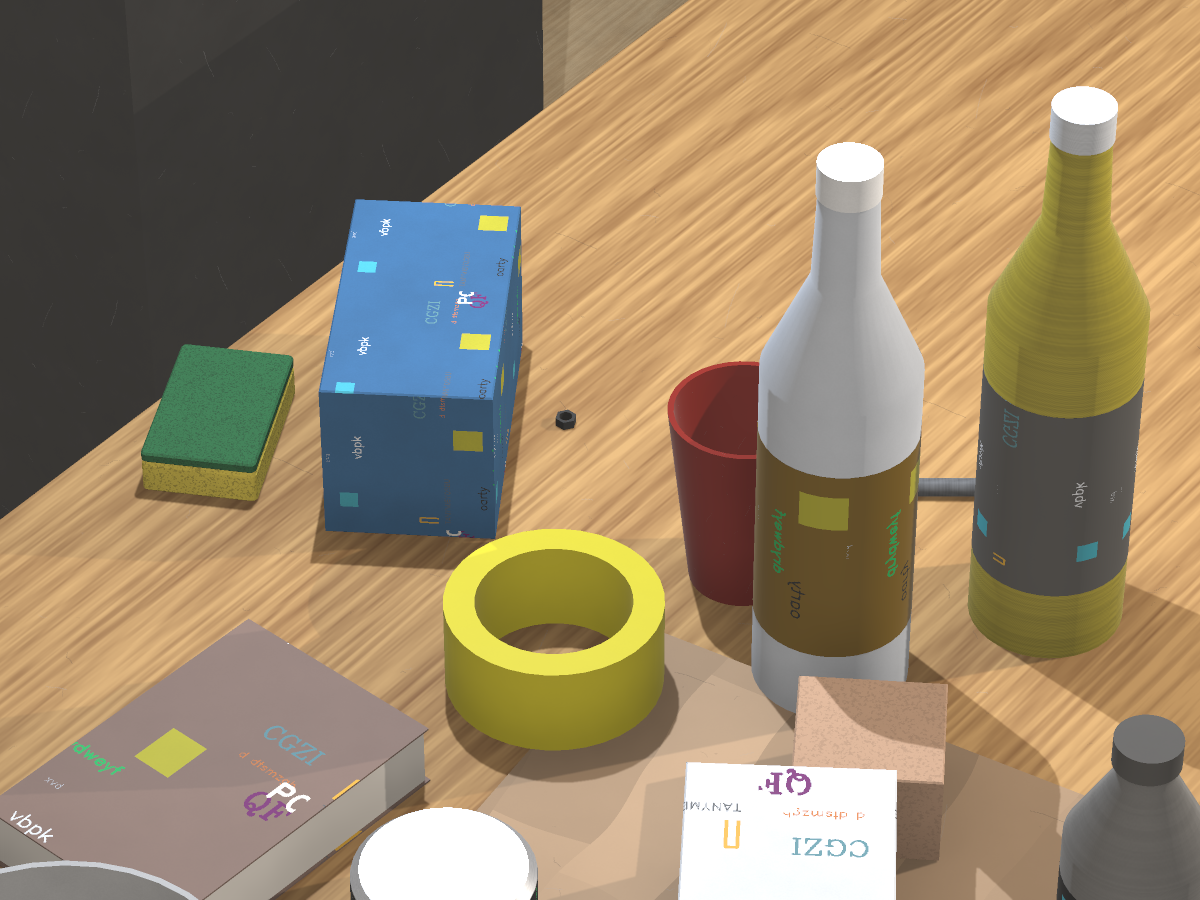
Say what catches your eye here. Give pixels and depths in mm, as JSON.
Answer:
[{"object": "box", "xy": [881, 742], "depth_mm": 2161}, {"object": "bottle", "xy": [837, 455], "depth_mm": 2143}]

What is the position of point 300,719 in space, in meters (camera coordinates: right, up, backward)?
(-0.140, -0.126, -2.199)

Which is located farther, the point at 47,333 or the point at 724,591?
the point at 47,333

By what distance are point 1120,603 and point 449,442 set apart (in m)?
0.34

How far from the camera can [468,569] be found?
88.90 inches

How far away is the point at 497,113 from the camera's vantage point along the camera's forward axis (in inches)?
143.89

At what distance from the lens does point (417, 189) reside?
11.821 ft

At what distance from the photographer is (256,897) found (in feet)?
7.03

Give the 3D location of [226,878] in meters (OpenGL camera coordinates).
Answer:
(-0.168, -0.193, -2.117)

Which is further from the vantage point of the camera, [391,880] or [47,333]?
[47,333]

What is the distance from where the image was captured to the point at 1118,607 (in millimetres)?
2288

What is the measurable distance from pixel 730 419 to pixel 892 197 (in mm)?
306

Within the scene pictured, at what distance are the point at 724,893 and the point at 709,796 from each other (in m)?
0.06

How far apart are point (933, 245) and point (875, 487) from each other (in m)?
0.41

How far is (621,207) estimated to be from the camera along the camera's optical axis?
256.6 cm

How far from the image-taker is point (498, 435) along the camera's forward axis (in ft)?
7.67

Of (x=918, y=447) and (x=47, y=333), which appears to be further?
(x=47, y=333)

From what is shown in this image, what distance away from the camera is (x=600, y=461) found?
2398mm
